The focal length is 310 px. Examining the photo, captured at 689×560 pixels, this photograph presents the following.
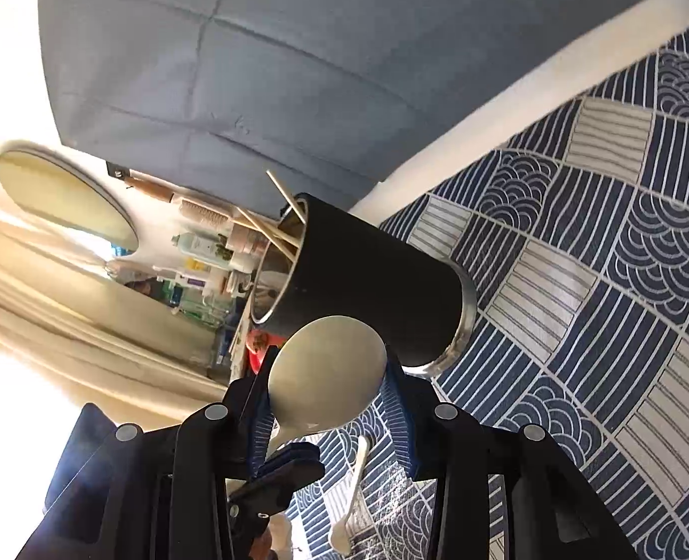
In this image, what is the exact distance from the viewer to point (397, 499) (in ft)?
0.761

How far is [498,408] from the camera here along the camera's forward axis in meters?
0.193

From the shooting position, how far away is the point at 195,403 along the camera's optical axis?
3.031 feet

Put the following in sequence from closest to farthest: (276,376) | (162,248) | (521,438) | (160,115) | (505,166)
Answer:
(521,438) → (276,376) → (505,166) → (160,115) → (162,248)

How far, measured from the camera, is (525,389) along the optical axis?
18.1 cm

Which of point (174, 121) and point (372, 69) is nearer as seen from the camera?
point (372, 69)

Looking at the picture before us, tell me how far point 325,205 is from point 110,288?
1124 millimetres

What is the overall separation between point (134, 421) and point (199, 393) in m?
0.278

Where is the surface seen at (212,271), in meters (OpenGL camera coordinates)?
(-0.365, 0.024, -0.798)

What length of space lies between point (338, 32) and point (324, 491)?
52.1 cm

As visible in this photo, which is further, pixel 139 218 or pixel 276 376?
pixel 139 218

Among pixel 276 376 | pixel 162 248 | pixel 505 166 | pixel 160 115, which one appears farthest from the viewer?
pixel 162 248

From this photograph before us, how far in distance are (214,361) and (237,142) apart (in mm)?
796

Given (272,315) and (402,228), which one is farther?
(402,228)

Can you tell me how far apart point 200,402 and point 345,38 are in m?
1.093

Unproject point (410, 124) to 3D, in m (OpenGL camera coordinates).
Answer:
(0.085, 0.192, -0.343)

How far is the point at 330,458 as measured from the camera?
0.340 m

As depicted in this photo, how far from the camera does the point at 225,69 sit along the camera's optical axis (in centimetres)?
28.1

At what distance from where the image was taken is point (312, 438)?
39.3 cm

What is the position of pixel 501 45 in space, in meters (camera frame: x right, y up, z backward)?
(0.162, 0.232, -0.210)

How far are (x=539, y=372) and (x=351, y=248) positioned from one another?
15.8 centimetres

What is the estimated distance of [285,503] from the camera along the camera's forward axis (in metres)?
0.115

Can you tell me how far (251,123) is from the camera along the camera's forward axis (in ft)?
1.211
